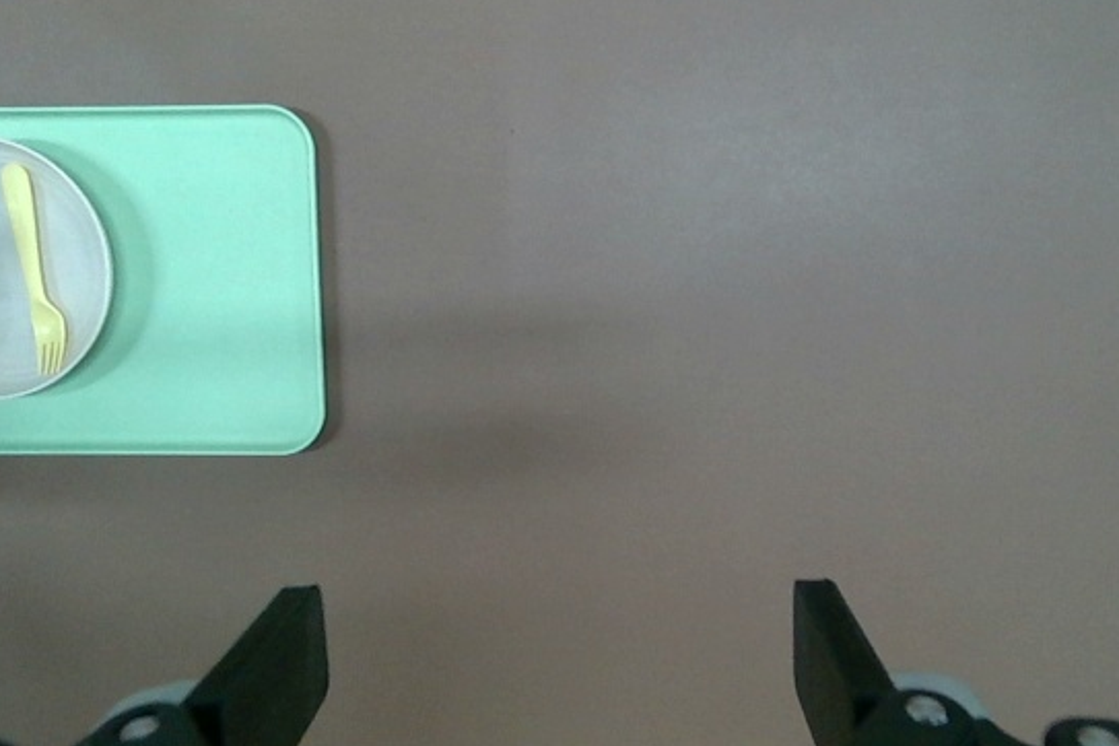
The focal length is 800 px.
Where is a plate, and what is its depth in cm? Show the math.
Pixel: (83, 250)
Endpoints: (30, 151), (30, 392)
Span in the image = 392 − 151 = 241 px
True span ≈ 18.4 cm
Depth = focal length × true span ÷ span in the image = 800 × 18.4 ÷ 241 = 61.1 cm
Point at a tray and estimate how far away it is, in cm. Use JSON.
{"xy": [219, 279], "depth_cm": 60.6}
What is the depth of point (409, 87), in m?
0.591
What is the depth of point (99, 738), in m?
0.102
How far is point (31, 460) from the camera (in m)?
0.628
